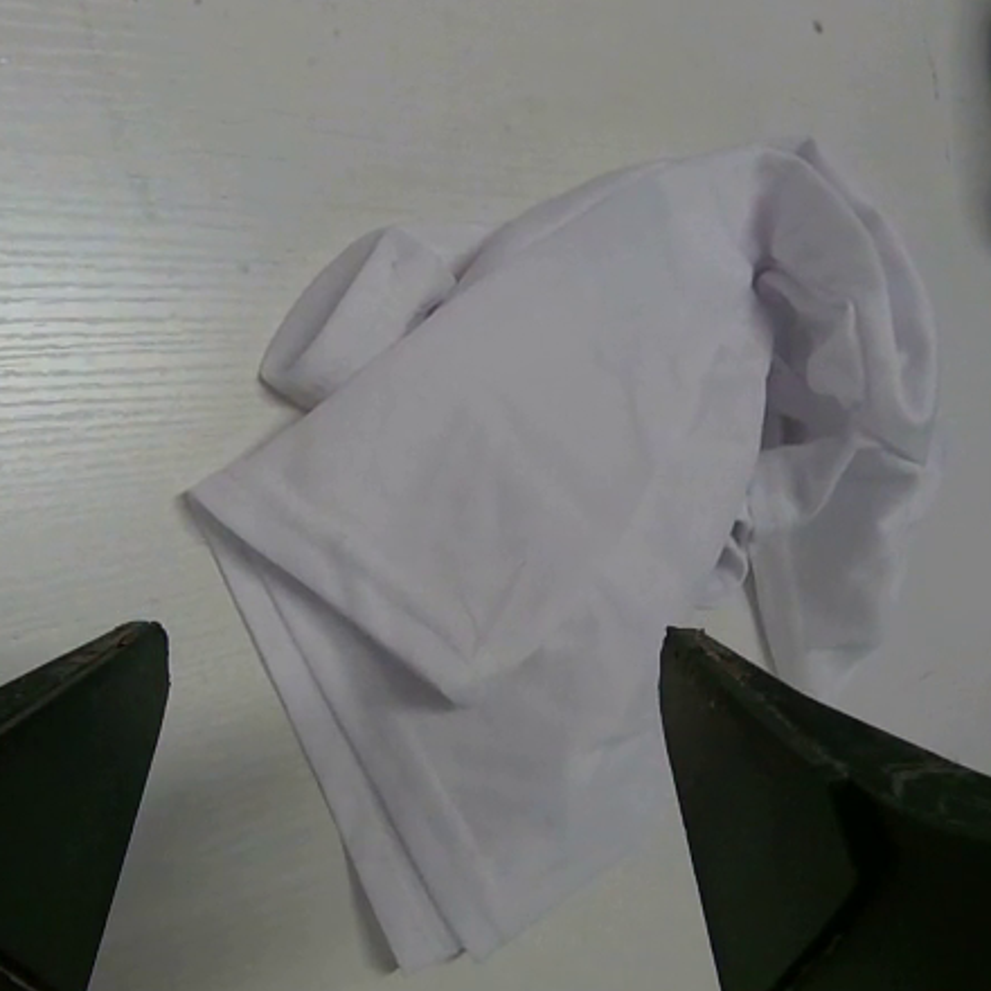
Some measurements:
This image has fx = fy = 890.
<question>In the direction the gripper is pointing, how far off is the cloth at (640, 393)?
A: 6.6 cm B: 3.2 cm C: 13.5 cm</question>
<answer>C</answer>
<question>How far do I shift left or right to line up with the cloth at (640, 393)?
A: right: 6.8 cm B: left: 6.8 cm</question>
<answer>A</answer>
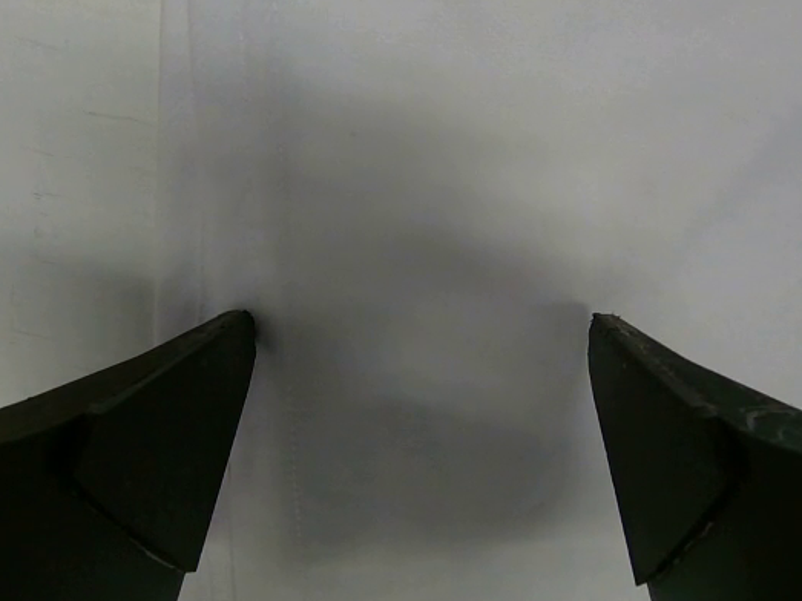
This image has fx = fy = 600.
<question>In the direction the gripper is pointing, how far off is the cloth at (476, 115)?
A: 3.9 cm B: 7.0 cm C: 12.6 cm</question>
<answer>A</answer>
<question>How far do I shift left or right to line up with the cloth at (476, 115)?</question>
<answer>Right: 1.4 cm</answer>
